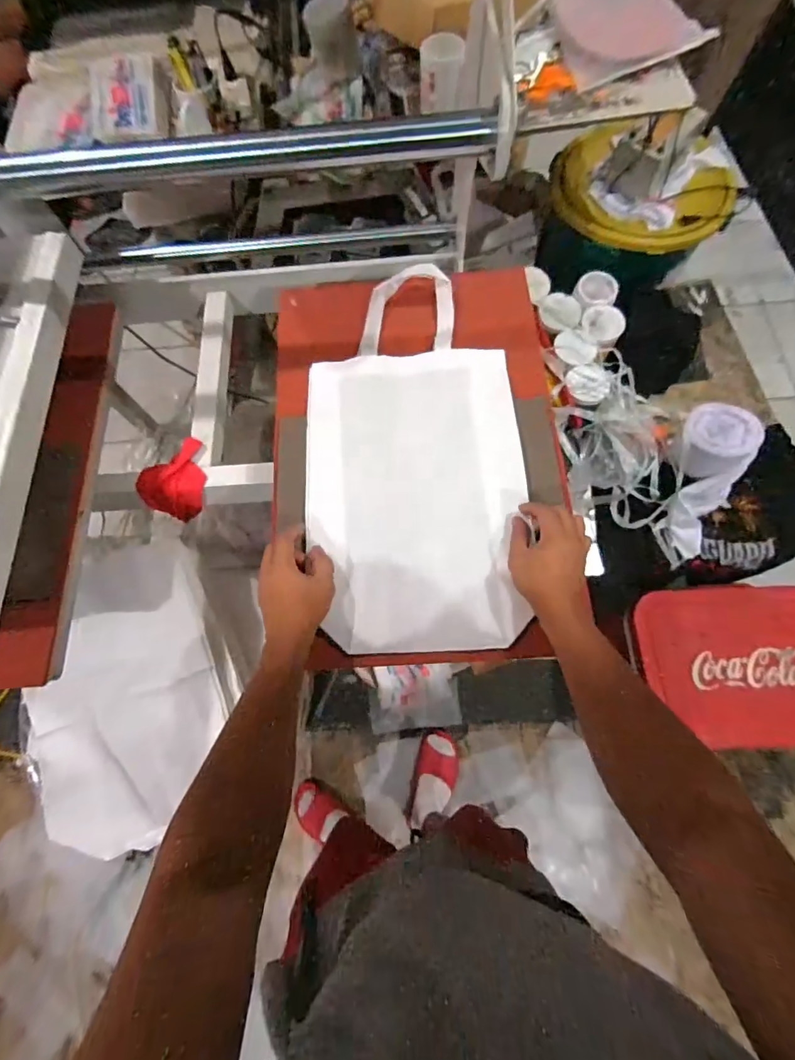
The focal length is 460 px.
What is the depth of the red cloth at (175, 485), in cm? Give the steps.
Edge pixels: (186, 437), (186, 523)
Actual size ≈ 14.6 cm
Size in pixels = 523 - 437 = 86 px
Depth = focal length * actual size / size in pixels = 460 * 14.6 / 86 = 78.1 cm
